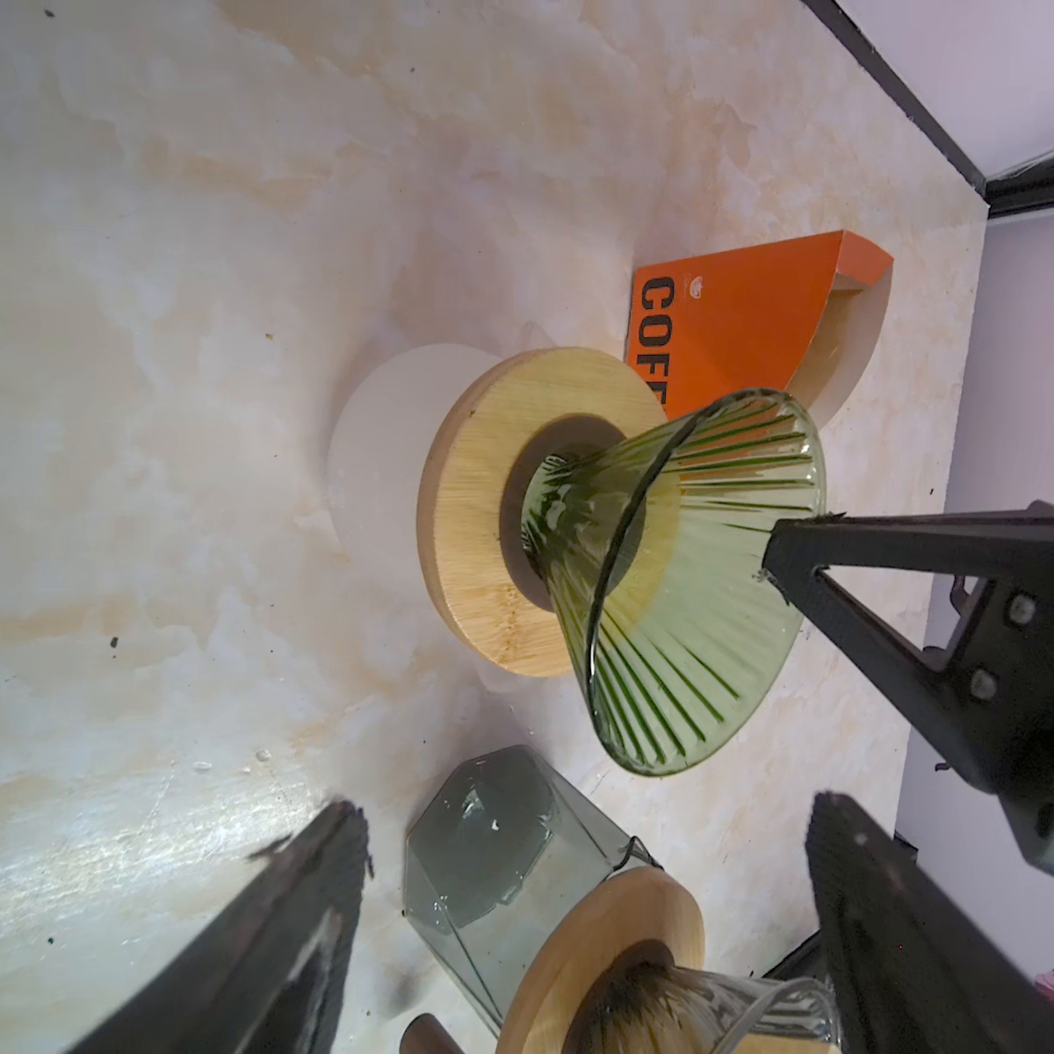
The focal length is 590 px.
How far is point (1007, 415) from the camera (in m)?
0.663
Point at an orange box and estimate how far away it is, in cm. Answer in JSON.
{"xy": [764, 316], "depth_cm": 26.1}
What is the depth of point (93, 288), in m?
0.182
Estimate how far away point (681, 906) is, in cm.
23.8
